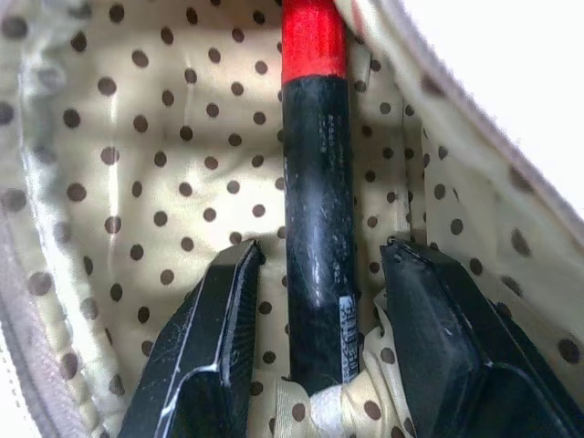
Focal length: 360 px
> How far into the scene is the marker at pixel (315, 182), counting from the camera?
roughly 0.097 m
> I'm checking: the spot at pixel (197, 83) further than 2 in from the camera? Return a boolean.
true
